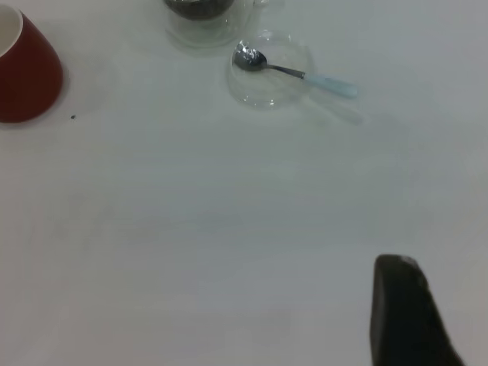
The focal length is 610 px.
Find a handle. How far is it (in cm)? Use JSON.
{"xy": [342, 88], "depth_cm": 55.7}
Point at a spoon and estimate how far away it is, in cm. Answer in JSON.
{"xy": [251, 60], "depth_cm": 59.1}
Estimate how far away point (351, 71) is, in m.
0.574
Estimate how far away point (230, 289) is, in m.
0.479
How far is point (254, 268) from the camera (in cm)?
48.5
